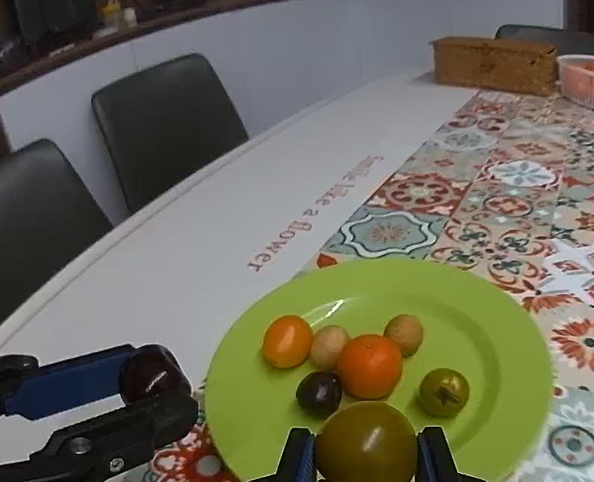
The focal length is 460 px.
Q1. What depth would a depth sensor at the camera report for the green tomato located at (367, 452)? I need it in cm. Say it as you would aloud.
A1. ten centimetres

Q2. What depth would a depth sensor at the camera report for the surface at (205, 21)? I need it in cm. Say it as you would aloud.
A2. one hundred twenty-three centimetres

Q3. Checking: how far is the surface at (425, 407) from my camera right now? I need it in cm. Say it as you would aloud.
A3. twenty-four centimetres

